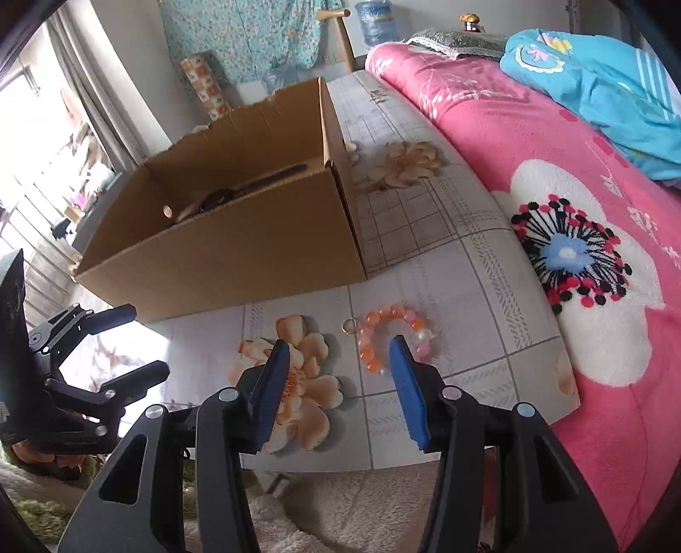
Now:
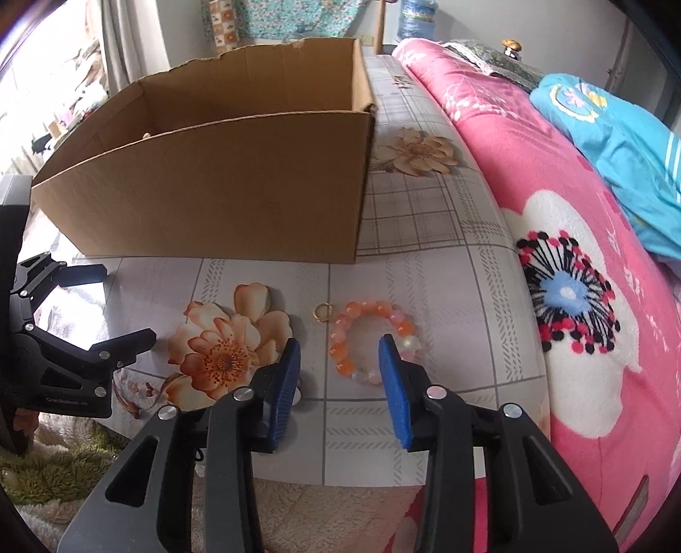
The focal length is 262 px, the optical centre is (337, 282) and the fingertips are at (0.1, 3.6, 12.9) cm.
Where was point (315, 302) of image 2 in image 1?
[342, 319]
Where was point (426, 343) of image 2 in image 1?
[438, 332]
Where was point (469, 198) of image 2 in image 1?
[455, 194]
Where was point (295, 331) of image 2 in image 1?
[330, 345]
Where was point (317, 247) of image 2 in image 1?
[332, 275]
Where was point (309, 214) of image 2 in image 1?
[315, 253]
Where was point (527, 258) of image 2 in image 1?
[523, 231]
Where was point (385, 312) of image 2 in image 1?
[399, 314]
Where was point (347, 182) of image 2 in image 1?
[334, 224]
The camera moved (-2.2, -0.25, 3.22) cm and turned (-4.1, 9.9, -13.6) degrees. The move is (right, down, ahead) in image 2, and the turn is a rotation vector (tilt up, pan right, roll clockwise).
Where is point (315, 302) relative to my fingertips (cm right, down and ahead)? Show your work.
In image 1: (342, 319)
Lens distortion: small
With the camera's turn undone = (342, 319) rotated by (4.1, -9.9, 13.6) degrees = (290, 295)
Parallax in x = 290 - 315 = -25 px
Pixels from centre = 290 - 337 = -47 px
Depth = (focal length * move right - pixels from centre * move ahead) / parallax = (262 * (-2.2) - (-47) * 3.22) / (-25) = (-576.4 - (-151.34)) / (-25) = -425.06 / (-25) = 17.0 cm
Right of the camera = (x - centre x) * depth / focal length = (315 - 337) * 17.0 / 262 = -1.4 cm
Down from the camera = (y - centre y) * depth / focal length = (302 - 282) * 17.0 / 262 = 1.3 cm
Offset = (right, down, depth) - fingertips = (-1.4, 1.3, 17.0) - (0.1, 3.6, 12.9) = (-1.5, -2.3, 4.1) cm
Would the fingertips close on that exact spot? no
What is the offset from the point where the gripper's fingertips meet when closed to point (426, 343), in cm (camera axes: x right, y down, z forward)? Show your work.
In image 1: (438, 332)
Lens distortion: small
With the camera's turn undone = (438, 332) rotated by (4.1, -9.9, 13.6) degrees = (377, 327)
Parallax in x = 377 - 426 = -49 px
Pixels from centre = 377 - 337 = 40 px
Depth = (focal length * move right - pixels from centre * move ahead) / parallax = (262 * (-2.2) - 40 * 3.22) / (-49) = (-576.4 - 128.8) / (-49) = -705.2 / (-49) = 14.4 cm
Right of the camera ~ 5.2 cm
Down from the camera ~ 3.6 cm
Offset = (right, down, depth) - fingertips = (5.2, 3.6, 14.4) - (0.1, 3.6, 12.9) = (5.1, 0.0, 1.5) cm
Would the fingertips close on that exact spot? no
